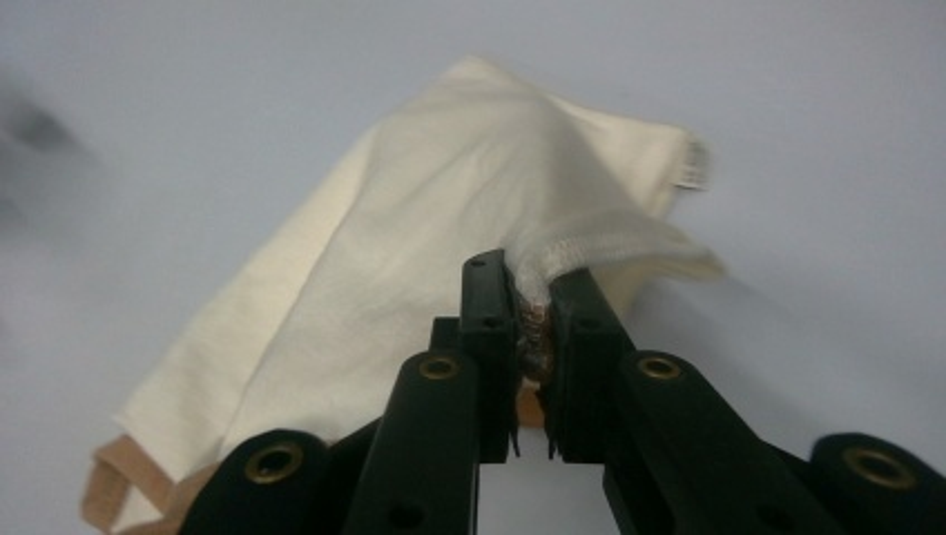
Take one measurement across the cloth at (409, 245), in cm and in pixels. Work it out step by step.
Physical size ~ 22.5 cm
Endpoints: (171, 349), (676, 129)
Size in pixels = sqrt((676 - 171)**2 + (349 - 129)**2) = 551 px
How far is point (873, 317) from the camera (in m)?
0.158
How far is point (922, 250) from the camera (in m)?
0.165
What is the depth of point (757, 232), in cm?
17.8
